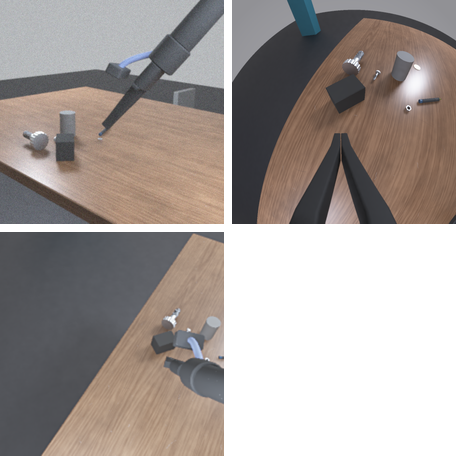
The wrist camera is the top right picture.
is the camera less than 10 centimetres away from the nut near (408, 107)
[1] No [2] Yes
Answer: 1
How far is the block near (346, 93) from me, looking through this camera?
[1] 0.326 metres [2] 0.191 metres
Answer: 2
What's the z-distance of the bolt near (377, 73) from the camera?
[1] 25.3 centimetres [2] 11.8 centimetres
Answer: 1
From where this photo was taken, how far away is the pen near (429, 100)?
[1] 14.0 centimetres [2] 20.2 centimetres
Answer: 2
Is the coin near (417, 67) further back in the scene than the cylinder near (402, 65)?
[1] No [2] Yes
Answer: 2
